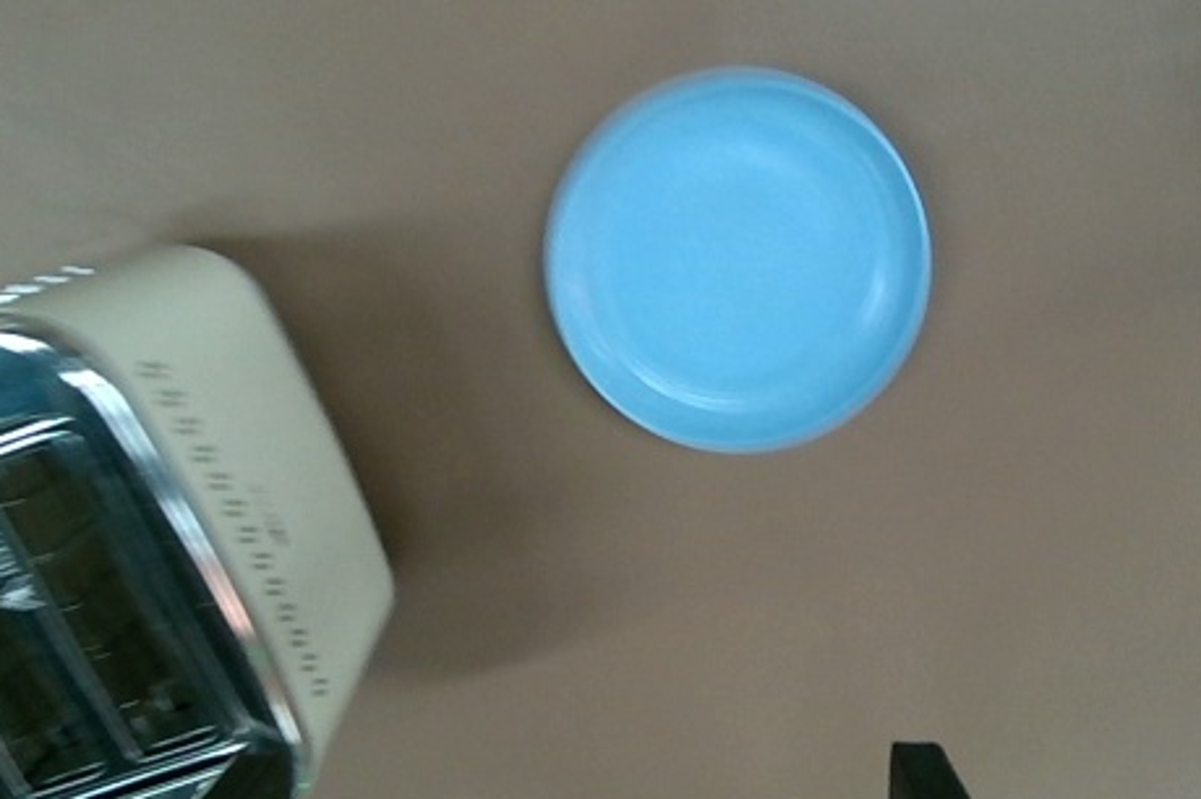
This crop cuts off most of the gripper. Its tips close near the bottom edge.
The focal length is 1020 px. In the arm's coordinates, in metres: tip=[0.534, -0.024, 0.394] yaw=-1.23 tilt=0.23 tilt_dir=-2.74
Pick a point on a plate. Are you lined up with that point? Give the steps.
Plate: at (737, 265)
Where the gripper would land: (629, 268)
Error right in the image ≈ 0.058 m
Error up in the image ≈ 0.001 m
Image right, in the arm's axes = (cos(yaw), sin(yaw)) = (cos(-1.23), sin(-1.23)) = (0.334, -0.942)
Image up, in the arm's axes = (-sin(yaw), cos(yaw)) = (0.942, 0.334)
Move = error right × image right + error up × image up = 0.058 × (0.334, -0.942) + 0.001 × (0.942, 0.334) = (0.020, -0.054) m
New position = tip + move = (0.534, -0.024) + (0.020, -0.054) = (0.554, -0.078) m
Distance to move = √(0.020² + (-0.054)²) = 0.058 m
Lined up (within 0.02 m)? 0.058 ≥ 0.02, so no
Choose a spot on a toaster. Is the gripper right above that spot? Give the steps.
Toaster: at (105, 573)
Where the gripper would land: (629, 268)
Error right in the image ≈ -0.221 m
Error up in the image ≈ -0.093 m
Image right, in the arm's axes = (cos(yaw), sin(yaw)) = (cos(-1.23), sin(-1.23)) = (0.334, -0.942)
Image up, in the arm's axes = (-sin(yaw), cos(yaw)) = (0.942, 0.334)
Move = error right × image right + error up × image up = -0.221 × (0.334, -0.942) + (-0.093) × (0.942, 0.334) = (-0.161, 0.177) m
New position = tip + move = (0.534, -0.024) + (-0.161, 0.177) = (0.373, 0.153) m
Distance to move = √((-0.161)² + 0.177²) = 0.239 m
Lined up (within 0.02 m)? 0.239 ≥ 0.02, so no
